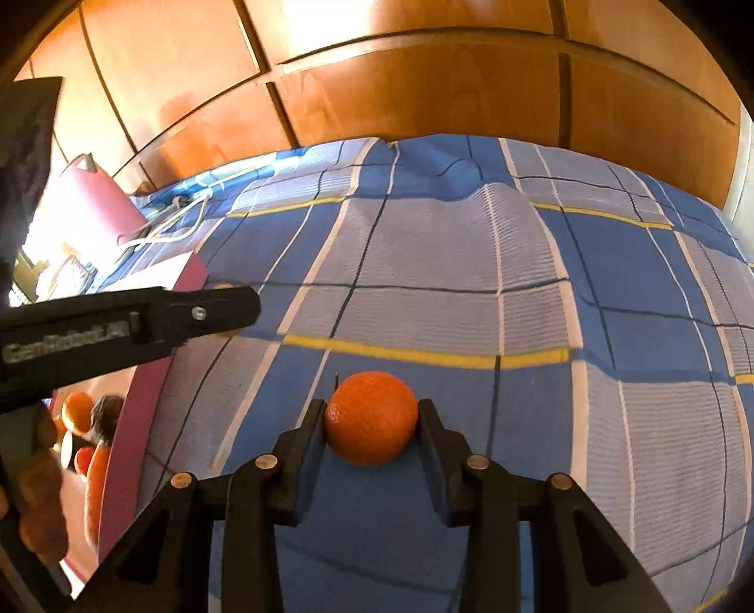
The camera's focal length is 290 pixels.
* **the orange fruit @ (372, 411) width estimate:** 3 centimetres
